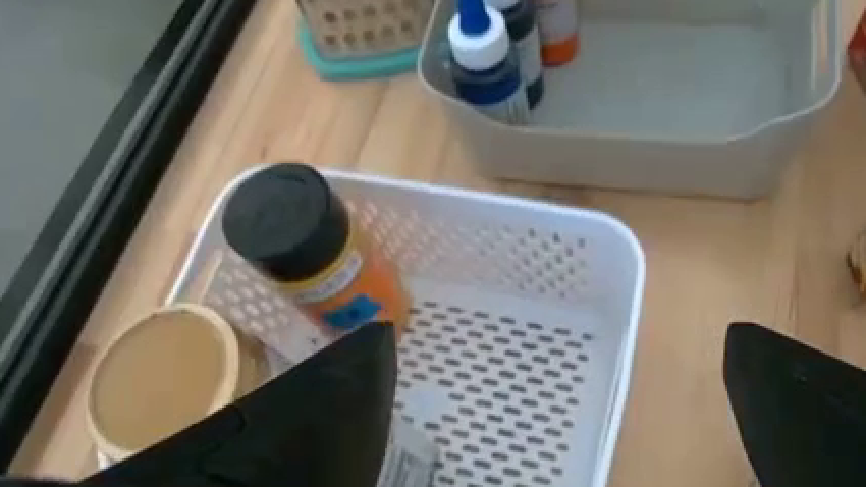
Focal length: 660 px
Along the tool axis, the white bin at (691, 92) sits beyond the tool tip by 0.302 m.
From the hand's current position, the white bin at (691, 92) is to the right.
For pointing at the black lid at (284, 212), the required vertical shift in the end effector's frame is down.
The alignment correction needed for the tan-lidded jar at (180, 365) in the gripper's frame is 0.125 m to the left and 0.064 m down.
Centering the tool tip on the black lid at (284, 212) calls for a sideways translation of 0.097 m to the left.
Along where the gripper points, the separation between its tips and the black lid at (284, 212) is 0.149 m.
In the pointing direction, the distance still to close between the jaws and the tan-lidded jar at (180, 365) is 0.105 m.
